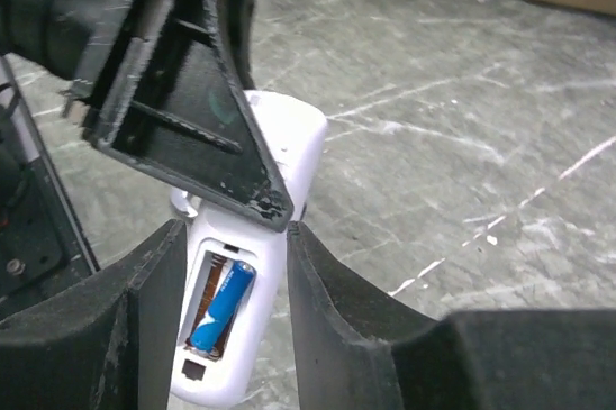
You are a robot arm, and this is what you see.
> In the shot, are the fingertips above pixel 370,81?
No.
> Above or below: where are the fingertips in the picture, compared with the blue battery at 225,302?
In the picture, the fingertips are above the blue battery at 225,302.
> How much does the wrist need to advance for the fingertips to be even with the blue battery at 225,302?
The blue battery at 225,302 lies ahead of the gripper tips, along the gripper axis, by 0.7cm.
